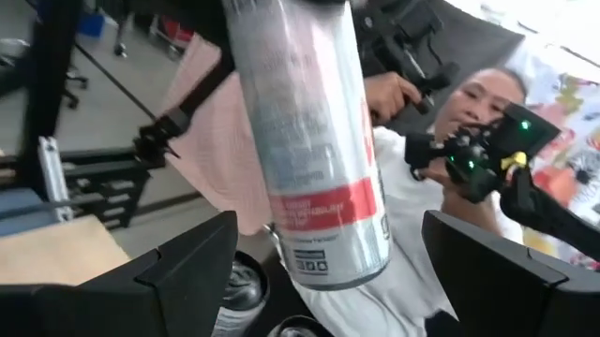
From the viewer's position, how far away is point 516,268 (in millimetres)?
65

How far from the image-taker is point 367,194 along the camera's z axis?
0.133 meters

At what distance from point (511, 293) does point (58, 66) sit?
58.6cm

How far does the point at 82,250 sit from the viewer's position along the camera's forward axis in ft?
1.105

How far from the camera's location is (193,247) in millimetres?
75

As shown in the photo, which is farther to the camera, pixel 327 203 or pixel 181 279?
pixel 327 203

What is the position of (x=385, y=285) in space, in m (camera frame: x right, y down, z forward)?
(0.164, 0.227, 0.601)

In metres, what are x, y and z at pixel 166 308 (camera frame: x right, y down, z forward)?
(-0.028, 0.028, 0.062)

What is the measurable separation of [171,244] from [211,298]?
0.020 meters

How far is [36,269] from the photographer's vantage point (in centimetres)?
29.1

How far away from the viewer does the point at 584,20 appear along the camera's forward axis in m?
2.326

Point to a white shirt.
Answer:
(412, 196)

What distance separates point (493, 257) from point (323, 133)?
75mm

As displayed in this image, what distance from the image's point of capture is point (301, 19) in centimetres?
12.0

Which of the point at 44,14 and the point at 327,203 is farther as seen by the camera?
the point at 44,14

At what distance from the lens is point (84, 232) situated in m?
0.357

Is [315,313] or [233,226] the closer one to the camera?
[233,226]

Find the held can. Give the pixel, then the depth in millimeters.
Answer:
(314, 160), 127 millimeters

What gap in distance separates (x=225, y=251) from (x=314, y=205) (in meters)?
0.048
